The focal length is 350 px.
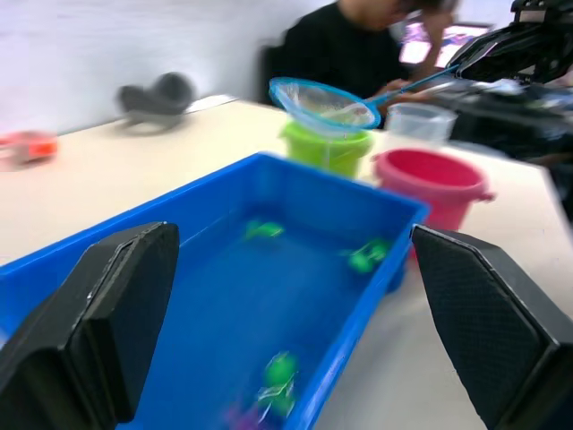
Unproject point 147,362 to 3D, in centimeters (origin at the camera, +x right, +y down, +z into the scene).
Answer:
(-2.9, 3.2, 7.5)

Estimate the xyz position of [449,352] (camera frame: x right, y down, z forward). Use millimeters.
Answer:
(40, 33, 82)

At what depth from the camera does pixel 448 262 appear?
0.082 m

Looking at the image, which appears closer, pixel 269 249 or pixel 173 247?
pixel 173 247

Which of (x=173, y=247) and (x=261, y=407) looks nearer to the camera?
(x=173, y=247)

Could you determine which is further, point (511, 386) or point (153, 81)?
point (153, 81)

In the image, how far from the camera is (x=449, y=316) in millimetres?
82

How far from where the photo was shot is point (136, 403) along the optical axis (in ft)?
0.228

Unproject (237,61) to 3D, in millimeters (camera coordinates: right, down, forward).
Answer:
(-120, -402, 922)

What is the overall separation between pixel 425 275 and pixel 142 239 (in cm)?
7.3

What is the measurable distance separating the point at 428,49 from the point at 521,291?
114.1 centimetres

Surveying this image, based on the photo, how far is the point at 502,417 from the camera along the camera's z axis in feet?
0.213

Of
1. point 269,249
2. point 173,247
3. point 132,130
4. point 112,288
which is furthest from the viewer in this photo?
point 132,130

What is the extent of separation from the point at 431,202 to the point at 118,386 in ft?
1.109

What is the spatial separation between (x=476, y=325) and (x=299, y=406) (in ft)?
0.371

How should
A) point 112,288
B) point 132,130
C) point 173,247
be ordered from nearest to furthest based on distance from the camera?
point 112,288, point 173,247, point 132,130

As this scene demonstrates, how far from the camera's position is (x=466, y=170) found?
0.387m

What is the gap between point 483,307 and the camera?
69mm

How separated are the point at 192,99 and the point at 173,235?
2.459 feet

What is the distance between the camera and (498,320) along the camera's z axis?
0.214 feet

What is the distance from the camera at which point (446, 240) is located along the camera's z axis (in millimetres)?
84

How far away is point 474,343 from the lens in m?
0.072
